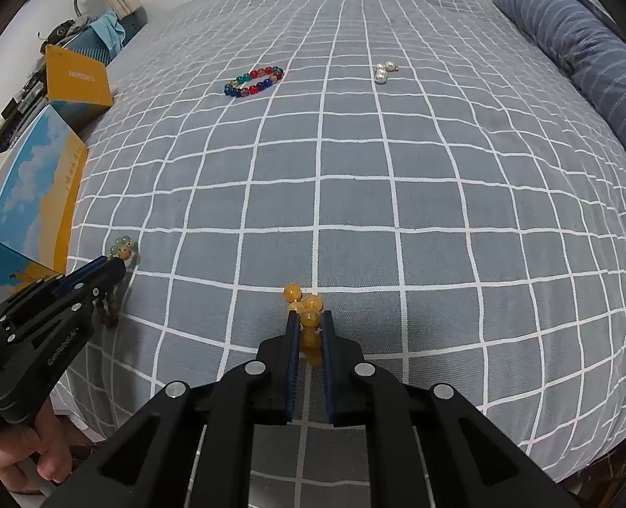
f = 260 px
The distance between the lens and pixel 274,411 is 61 mm.
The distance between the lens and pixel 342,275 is 140 mm.
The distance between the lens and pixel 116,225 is 183 mm.
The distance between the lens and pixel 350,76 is 221 mm.
